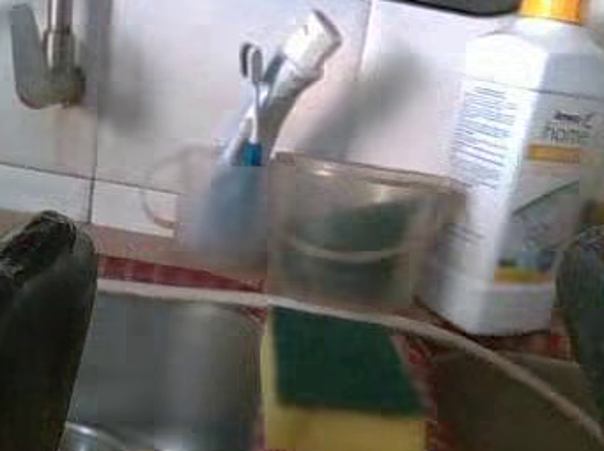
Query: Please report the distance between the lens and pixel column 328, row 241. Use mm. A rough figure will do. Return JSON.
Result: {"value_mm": 432}
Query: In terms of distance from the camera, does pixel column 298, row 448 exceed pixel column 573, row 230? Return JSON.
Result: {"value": false}
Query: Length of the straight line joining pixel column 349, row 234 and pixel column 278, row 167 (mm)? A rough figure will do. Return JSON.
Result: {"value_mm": 61}
